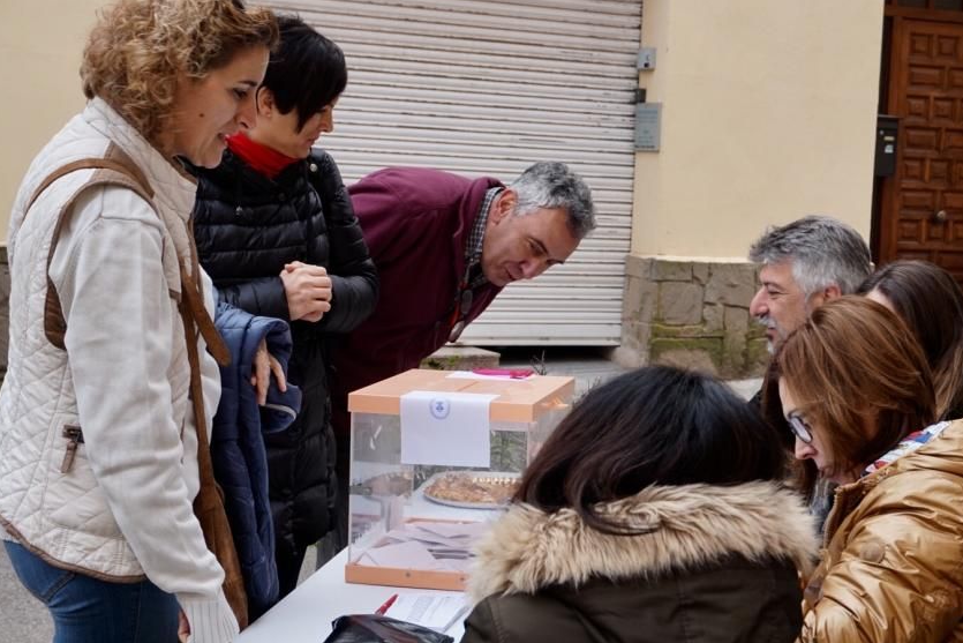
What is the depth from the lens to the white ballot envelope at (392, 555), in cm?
233.8
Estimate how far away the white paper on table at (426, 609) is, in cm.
215.8
